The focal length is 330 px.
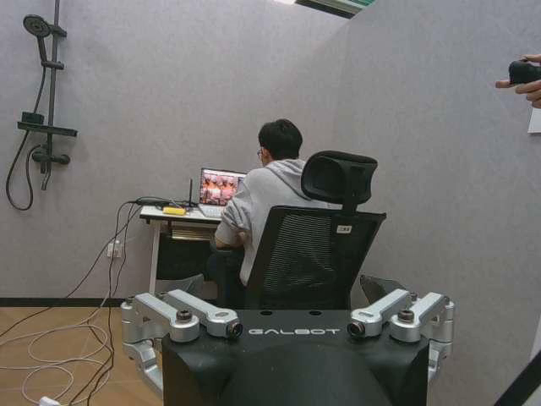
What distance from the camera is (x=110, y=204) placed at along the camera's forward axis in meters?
2.114

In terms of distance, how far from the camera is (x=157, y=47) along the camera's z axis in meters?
2.056

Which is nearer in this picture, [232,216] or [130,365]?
[232,216]

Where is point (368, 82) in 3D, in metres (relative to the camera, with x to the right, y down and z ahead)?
(0.644, -0.772, 2.073)

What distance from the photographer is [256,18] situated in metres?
2.194

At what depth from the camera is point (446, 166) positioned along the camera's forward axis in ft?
4.731

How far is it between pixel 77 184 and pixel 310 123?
1.609 metres

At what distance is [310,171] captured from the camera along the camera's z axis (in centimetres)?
104.1

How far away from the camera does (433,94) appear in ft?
5.100

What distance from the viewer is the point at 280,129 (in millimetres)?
1436

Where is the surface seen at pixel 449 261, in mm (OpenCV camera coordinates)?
(772, 239, 1389)

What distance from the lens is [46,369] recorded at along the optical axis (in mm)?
1557

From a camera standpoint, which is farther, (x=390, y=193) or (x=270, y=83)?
(x=270, y=83)

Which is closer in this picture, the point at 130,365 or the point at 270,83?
the point at 130,365

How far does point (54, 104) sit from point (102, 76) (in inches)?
12.61

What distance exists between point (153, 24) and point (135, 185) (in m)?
1.005

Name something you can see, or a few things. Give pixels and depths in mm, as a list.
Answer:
- black office chair (308, 246): 1120 mm
- desk (173, 219): 1724 mm

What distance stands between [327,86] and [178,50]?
1056 mm
